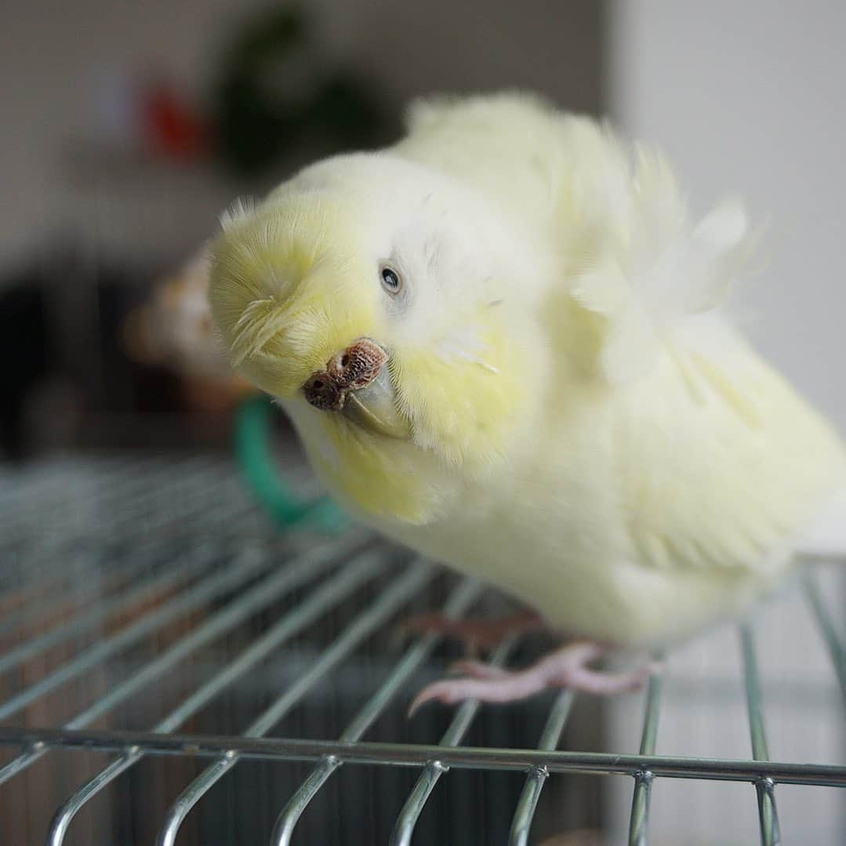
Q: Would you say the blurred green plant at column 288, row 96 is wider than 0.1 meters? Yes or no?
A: yes
